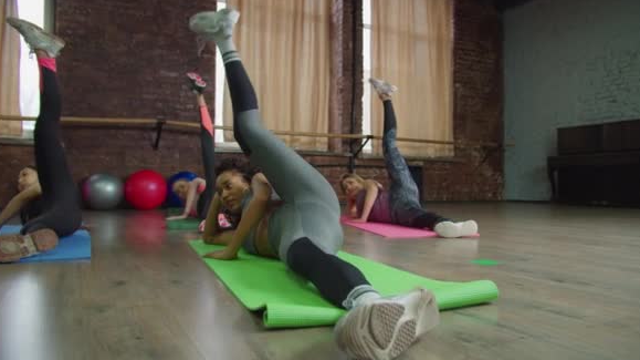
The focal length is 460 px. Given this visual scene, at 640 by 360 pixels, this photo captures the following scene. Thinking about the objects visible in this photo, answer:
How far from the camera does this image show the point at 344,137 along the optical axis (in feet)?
18.8

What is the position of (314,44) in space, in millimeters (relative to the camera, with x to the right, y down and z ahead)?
(-71, -1737, 5884)

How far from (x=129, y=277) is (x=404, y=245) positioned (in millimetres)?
1327

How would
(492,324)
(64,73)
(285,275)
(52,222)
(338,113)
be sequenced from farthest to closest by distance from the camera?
(338,113) → (64,73) → (52,222) → (285,275) → (492,324)

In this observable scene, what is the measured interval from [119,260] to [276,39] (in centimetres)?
433

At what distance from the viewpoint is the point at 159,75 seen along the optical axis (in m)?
5.02

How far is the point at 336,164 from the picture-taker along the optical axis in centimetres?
579

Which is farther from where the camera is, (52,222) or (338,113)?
(338,113)

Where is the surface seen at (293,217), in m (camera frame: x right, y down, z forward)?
(-0.09, 0.12, 1.47)

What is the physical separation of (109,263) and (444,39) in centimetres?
613

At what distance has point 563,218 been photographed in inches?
152

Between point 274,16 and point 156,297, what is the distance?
495cm

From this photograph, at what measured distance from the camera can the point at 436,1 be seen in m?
6.69

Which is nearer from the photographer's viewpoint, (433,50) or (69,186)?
(69,186)

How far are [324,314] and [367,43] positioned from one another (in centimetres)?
569

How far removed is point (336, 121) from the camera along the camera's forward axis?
19.5 feet

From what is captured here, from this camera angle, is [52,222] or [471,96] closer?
[52,222]

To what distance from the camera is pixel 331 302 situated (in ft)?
3.75

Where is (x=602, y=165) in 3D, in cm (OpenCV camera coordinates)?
(332, -17, 537)

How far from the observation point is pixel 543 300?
1.25 meters

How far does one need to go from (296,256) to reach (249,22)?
4.74 metres

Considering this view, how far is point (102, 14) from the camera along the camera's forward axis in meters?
4.80

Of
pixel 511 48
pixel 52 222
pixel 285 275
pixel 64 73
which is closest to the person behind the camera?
pixel 285 275
